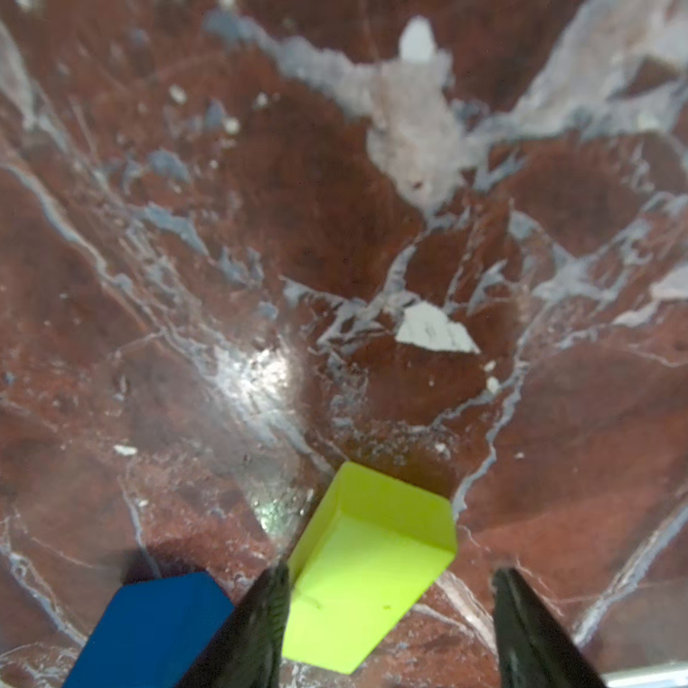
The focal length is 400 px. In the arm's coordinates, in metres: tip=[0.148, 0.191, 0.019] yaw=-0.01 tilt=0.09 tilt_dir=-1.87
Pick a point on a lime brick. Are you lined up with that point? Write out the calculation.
Lime brick: at (372, 566)
Spot straight below the gripper: (392, 582)
Offset right in the picture ≈ -0.005 m
Offset up in the picture ≈ 0.006 m
Picture right, in the arm's axes = (cos(yaw), sin(yaw)) = (cos(-0.01), sin(-0.01)) = (1.000, -0.010)
Picture up, in the arm's axes = (-sin(yaw), cos(yaw)) = (0.010, 1.000)
Move = offset right * picture right + offset up * picture up = -0.005 * (1.000, -0.010) + 0.006 * (0.010, 1.000) = (-0.005, 0.006) m
New position = tip + move = (0.148, 0.191) + (-0.005, 0.006) = (0.143, 0.197) m
Length of the move = sqrt((-0.005)^2 + 0.006^2) = 0.008 m
Lined up (within 0.02 m)? 0.008 < 0.02, so yes
